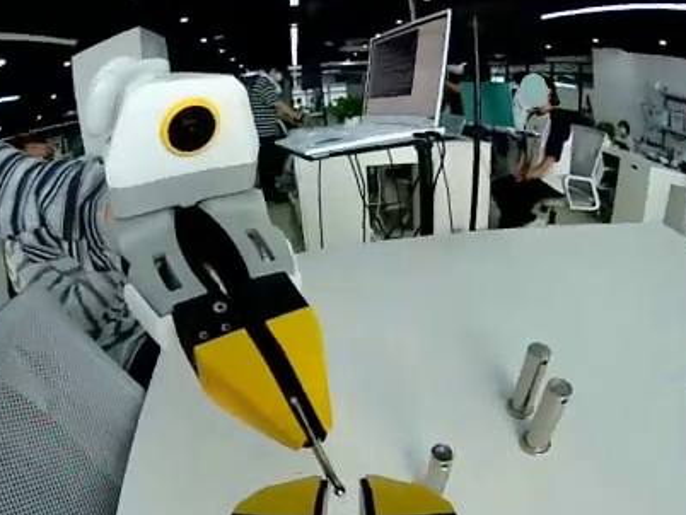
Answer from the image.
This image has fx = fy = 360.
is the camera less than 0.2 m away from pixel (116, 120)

Yes.

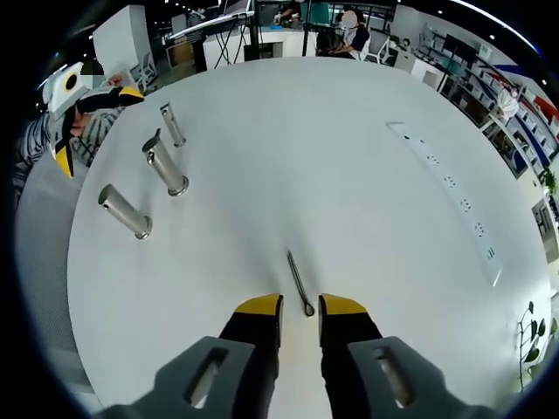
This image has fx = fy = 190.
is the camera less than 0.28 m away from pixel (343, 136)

Yes.

